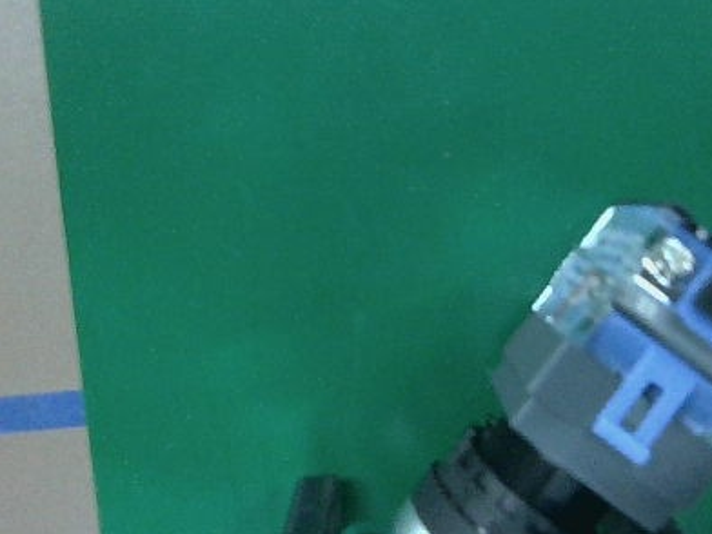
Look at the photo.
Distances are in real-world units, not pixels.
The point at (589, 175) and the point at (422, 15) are 4.0 cm apart.
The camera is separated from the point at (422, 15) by 14.2 cm.
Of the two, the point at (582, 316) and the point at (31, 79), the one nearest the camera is the point at (582, 316).
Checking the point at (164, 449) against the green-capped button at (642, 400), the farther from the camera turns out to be the point at (164, 449).
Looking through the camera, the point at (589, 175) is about 14.3 cm away.
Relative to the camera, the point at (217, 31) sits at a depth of 14.5 cm.
